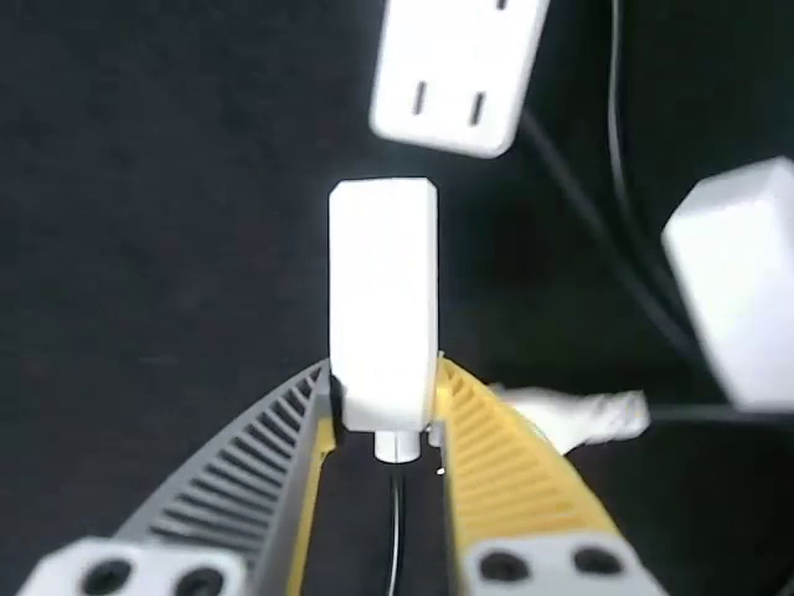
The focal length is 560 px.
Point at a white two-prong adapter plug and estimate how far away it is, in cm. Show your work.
Position in the image: (381, 298)
Edge pixels: (329, 320), (437, 320)
Apparent size = 437 − 329 = 108 px
True size ≈ 2.3 cm
Distance = focal length × true size ÷ apparent size = 560 × 2.3 ÷ 108 = 11.9 cm
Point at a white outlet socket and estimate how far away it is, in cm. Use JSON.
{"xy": [459, 68], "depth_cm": 11.3}
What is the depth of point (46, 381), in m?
0.17
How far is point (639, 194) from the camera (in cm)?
13.8
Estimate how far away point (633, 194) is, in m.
0.14
